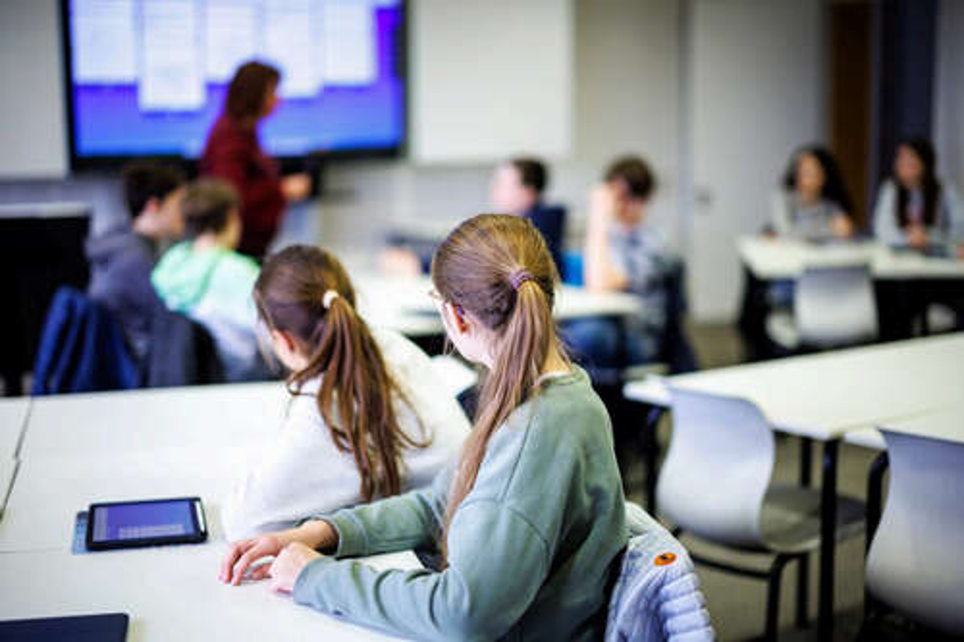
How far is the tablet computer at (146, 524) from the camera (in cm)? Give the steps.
Endpoints: (85, 528), (205, 519)
Real span ≈ 20.1 cm
Span in pixels = √((205 - 85)² + (528 - 519)²) = 120 px
Focal length ≈ 1140 px
Distance from the camera = focal length · real span / span in pixels = 1140 · 20.1 / 120 = 190.9 cm
